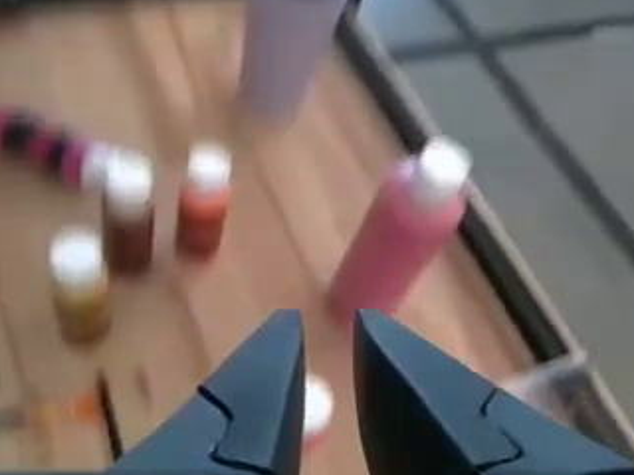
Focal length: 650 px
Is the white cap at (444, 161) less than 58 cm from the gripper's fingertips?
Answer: Yes
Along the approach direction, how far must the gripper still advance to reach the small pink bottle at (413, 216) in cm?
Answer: 24.8 cm
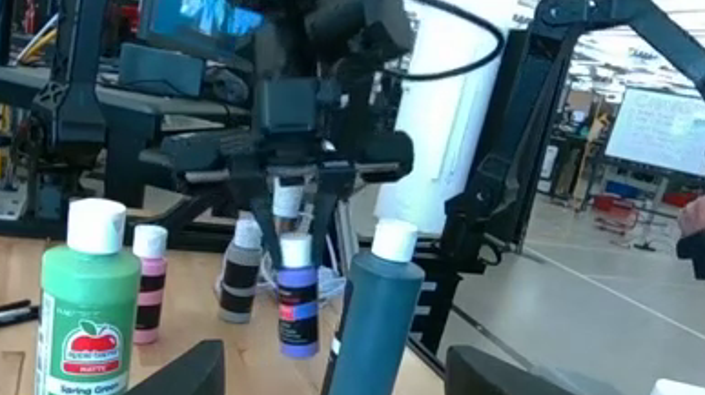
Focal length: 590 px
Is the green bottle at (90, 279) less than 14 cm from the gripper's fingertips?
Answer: No
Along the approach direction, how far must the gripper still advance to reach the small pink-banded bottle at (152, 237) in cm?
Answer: 37.8 cm
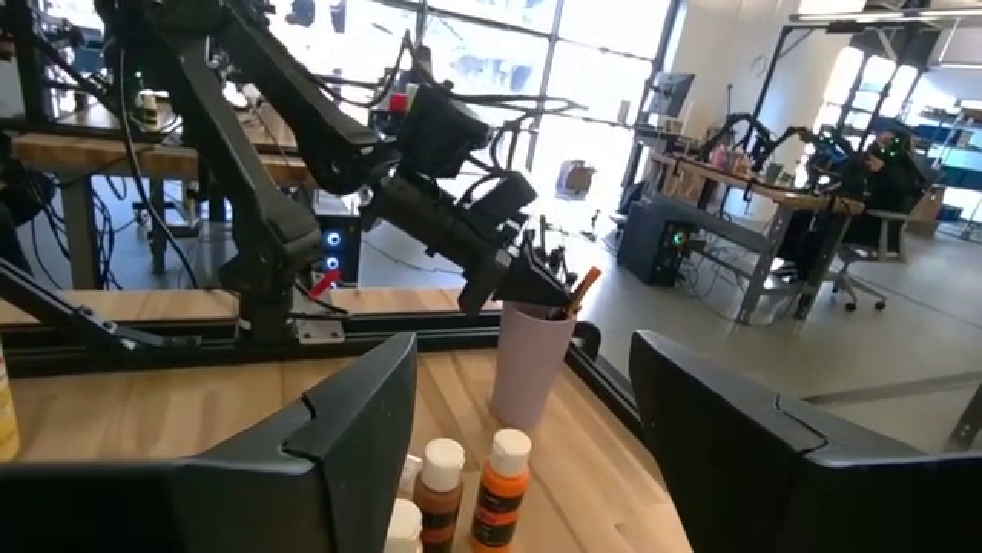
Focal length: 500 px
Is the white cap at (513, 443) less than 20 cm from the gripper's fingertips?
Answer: No
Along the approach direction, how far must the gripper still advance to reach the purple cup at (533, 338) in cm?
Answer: 33.6 cm
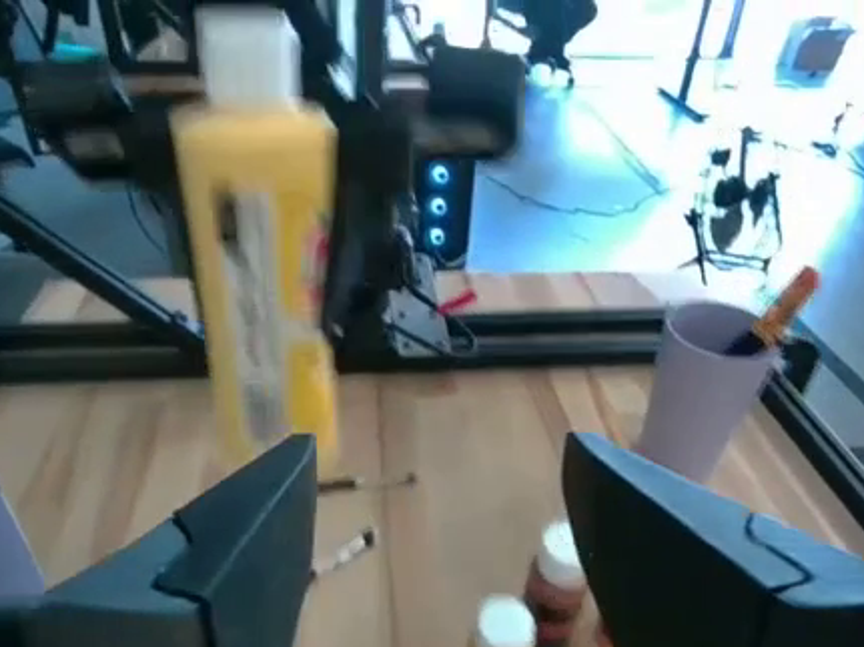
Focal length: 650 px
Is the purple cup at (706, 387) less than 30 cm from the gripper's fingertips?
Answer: No
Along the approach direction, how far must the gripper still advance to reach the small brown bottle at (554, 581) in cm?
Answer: 18.4 cm
